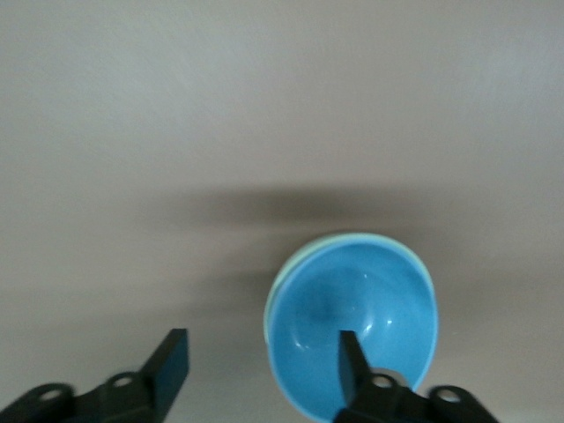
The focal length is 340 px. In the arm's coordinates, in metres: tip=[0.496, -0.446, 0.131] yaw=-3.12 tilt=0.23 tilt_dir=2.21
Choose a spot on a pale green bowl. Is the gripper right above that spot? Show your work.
Pale green bowl: at (271, 295)
Where the gripper would land: (251, 244)
Gap right in the picture ≈ 0.013 m
Gap up in the picture ≈ -0.023 m
Picture right, in the arm's axes = (cos(yaw), sin(yaw)) = (cos(-3.12), sin(-3.12)) = (-1.000, -0.022)
Picture up, in the arm's axes = (-sin(yaw), cos(yaw)) = (0.022, -1.000)
Move = gap right × picture right + gap up × picture up = 0.013 × (-1.000, -0.022) + (-0.023) × (0.022, -1.000) = (-0.014, 0.023) m
Target = tip + move = (0.496, -0.446) + (-0.014, 0.023) = (0.482, -0.423) m
Distance to move = √((-0.014)² + 0.023²) = 0.027 m
Lined up (within 0.02 m)? 0.027 ≥ 0.02, so no
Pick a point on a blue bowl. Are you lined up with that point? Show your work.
Blue bowl: at (352, 308)
Where the gripper would land: (251, 244)
Gap right in the picture ≈ 0.083 m
Gap up in the picture ≈ -0.053 m
Picture right, in the arm's axes = (cos(yaw), sin(yaw)) = (cos(-3.12), sin(-3.12)) = (-1.000, -0.022)
Picture up, in the arm's axes = (-sin(yaw), cos(yaw)) = (0.022, -1.000)
Move = gap right × picture right + gap up × picture up = 0.083 × (-1.000, -0.022) + (-0.053) × (0.022, -1.000) = (-0.084, 0.051) m
Target = tip + move = (0.496, -0.446) + (-0.084, 0.051) = (0.412, -0.395) m
Distance to move = √((-0.084)² + 0.051²) = 0.098 m
Lined up (within 0.02 m)? 0.098 ≥ 0.02, so no
